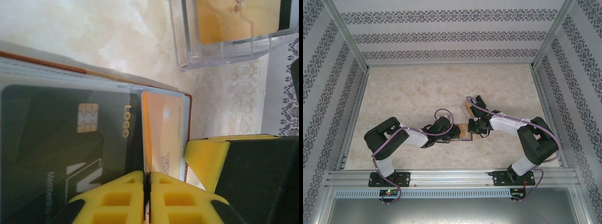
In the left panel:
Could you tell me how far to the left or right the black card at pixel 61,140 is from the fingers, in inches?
left 1.2 inches
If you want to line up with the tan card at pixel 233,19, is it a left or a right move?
right
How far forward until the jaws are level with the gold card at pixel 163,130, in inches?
around 1.1 inches
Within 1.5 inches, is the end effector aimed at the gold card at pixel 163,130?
yes
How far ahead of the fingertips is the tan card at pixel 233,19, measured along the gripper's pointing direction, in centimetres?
around 8.0 centimetres
